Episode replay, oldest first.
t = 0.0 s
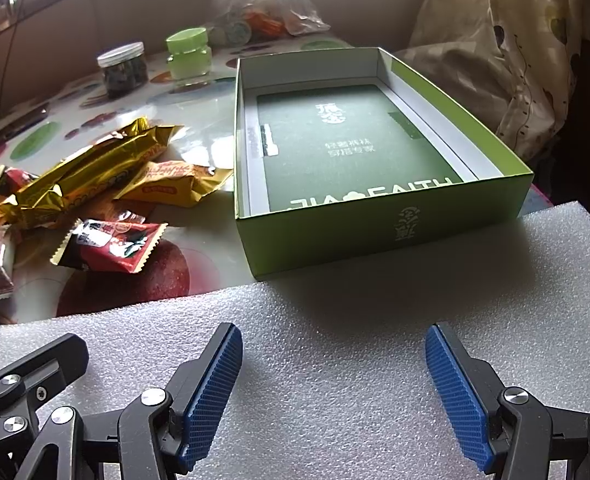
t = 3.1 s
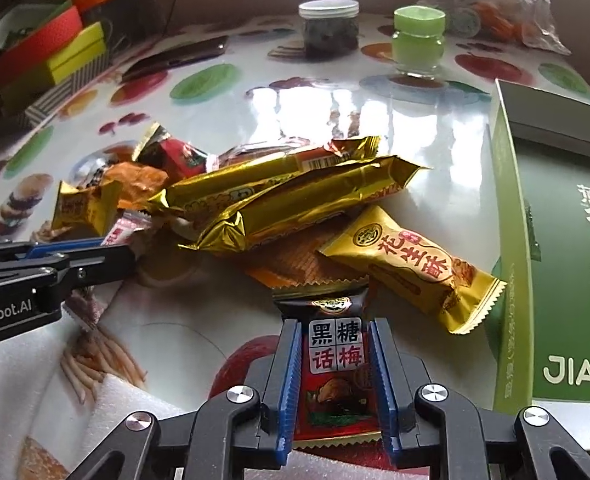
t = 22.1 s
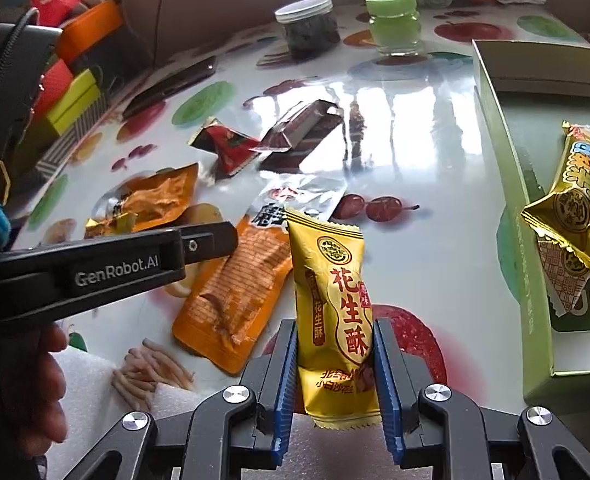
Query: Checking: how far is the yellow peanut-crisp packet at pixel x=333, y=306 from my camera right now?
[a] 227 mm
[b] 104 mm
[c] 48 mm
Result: b
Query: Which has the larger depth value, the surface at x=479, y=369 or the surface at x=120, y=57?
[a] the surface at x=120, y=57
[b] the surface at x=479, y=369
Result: a
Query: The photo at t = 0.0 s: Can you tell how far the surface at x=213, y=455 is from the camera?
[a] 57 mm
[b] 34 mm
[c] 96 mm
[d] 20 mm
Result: c
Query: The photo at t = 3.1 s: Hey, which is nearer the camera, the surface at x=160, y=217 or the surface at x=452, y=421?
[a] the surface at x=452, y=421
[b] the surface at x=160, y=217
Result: a
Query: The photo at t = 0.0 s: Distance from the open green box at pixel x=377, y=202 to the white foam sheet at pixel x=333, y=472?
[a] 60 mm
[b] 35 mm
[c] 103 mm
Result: c
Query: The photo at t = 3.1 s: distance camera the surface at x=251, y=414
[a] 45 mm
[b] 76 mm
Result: b
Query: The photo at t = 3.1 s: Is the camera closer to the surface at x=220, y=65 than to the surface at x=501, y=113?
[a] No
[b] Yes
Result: a
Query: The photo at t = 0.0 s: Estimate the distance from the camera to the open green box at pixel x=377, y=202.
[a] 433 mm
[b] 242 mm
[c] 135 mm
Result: c
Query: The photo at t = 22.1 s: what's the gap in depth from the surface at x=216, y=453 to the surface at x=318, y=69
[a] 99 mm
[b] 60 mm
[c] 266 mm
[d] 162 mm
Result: c
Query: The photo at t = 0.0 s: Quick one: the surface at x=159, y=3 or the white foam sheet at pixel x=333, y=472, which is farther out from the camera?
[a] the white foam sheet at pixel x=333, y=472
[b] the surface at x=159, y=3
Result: b
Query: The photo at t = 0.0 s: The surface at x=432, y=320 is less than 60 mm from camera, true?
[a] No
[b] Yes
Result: a
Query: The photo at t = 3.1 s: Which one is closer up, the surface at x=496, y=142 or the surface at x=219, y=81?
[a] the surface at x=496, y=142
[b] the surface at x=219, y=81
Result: a
